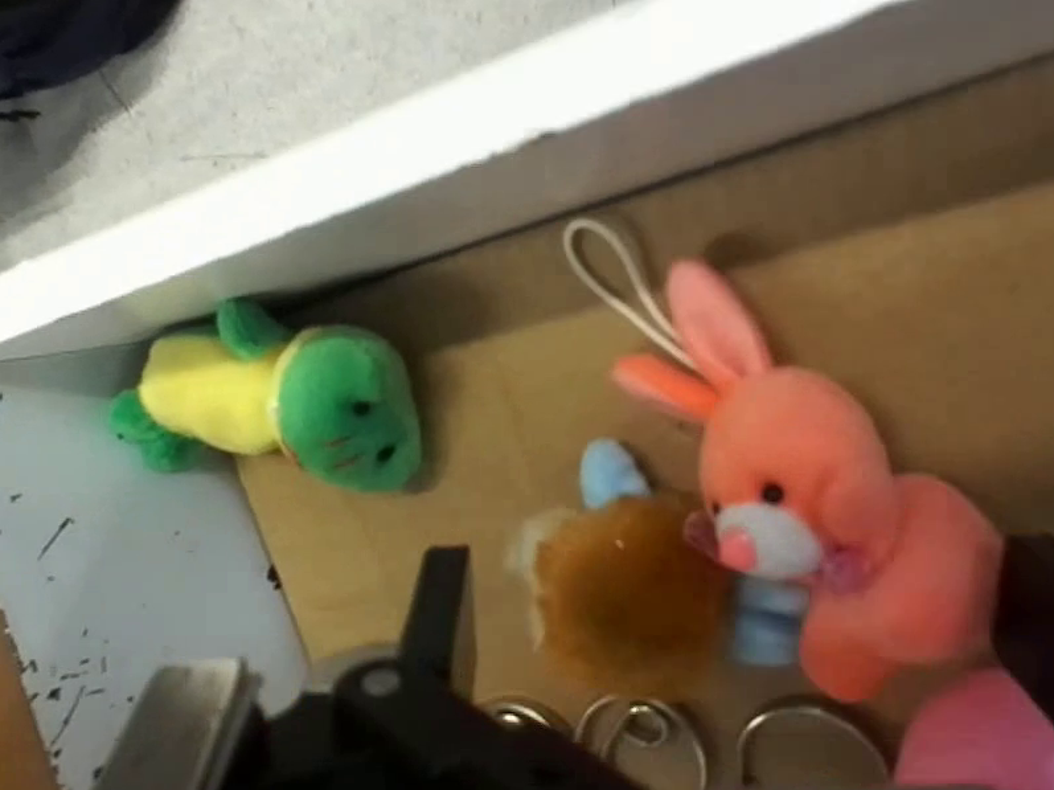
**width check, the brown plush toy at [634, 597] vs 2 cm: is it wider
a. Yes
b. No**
a

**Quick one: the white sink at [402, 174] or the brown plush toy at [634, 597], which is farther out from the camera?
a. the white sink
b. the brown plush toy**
b

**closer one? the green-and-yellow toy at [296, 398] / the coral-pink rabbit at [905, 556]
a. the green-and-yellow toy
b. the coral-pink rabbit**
b

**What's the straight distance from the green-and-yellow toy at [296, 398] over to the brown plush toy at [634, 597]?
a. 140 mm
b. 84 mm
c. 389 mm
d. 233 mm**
b

